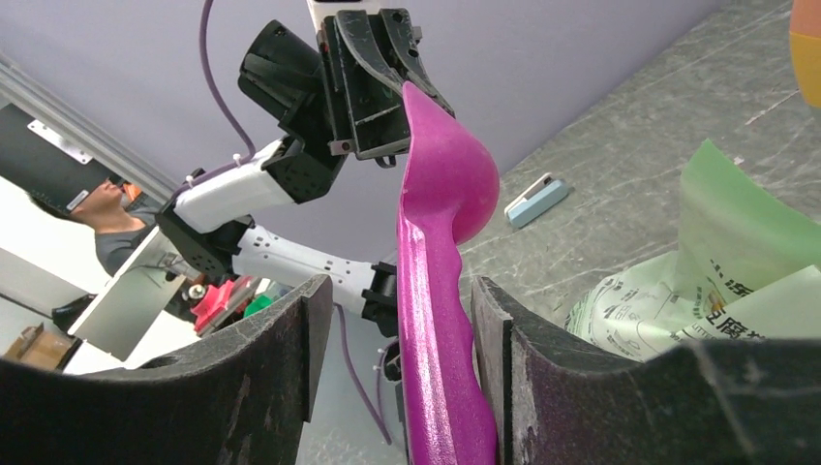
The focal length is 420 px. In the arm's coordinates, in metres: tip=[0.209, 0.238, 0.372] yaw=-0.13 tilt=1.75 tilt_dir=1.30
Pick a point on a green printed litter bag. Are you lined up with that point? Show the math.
Green printed litter bag: pixel (731, 288)
Where the gripper would land if lowered straight down: (401, 283)
Error right in the picture ≈ 0.115 m
Error up in the picture ≈ 0.104 m
Picture right, in the arm's axes = (cos(yaw), sin(yaw)) = (cos(-0.13), sin(-0.13)) = (0.992, -0.130)
Picture up, in the arm's axes = (-sin(yaw), cos(yaw)) = (0.130, 0.992)
Move = error right × picture right + error up × picture up = 0.115 × (0.992, -0.130) + 0.104 × (0.130, 0.992) = (0.128, 0.088) m
Target = tip + move = (0.209, 0.238) + (0.128, 0.088) = (0.337, 0.326) m
Distance to move = √(0.128² + 0.088²) = 0.155 m
Lined up (within 0.02 m)? 0.155 ≥ 0.02, so no
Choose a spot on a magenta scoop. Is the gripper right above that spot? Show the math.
Magenta scoop: pixel (448, 198)
Where the gripper would land if lowered straight down: (401, 283)
Error right in the picture ≈ 0.021 m
Error up in the picture ≈ 0.039 m
Picture right, in the arm's axes = (cos(yaw), sin(yaw)) = (cos(-0.13), sin(-0.13)) = (0.992, -0.130)
Picture up, in the arm's axes = (-sin(yaw), cos(yaw)) = (0.130, 0.992)
Move = error right × picture right + error up × picture up = 0.021 × (0.992, -0.130) + 0.039 × (0.130, 0.992) = (0.026, 0.036) m
Target = tip + move = (0.209, 0.238) + (0.026, 0.036) = (0.235, 0.274) m
Distance to move = √(0.026² + 0.036²) = 0.044 m
Lined up (within 0.02 m)? 0.044 ≥ 0.02, so no
